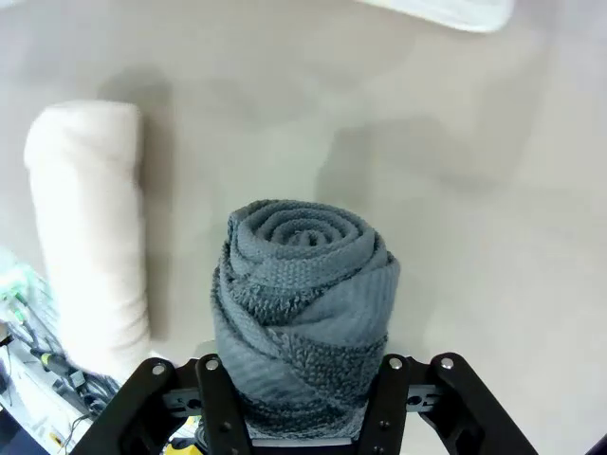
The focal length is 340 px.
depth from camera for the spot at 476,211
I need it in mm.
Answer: About 178 mm from the camera.
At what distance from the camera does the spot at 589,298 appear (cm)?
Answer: It's roughly 17.1 cm from the lens.
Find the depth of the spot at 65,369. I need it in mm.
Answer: The depth is 600 mm.
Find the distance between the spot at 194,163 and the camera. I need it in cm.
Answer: Its depth is about 21.4 cm.
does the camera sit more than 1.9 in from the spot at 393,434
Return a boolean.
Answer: True
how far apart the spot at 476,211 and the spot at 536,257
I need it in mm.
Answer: Around 51 mm, point to point.
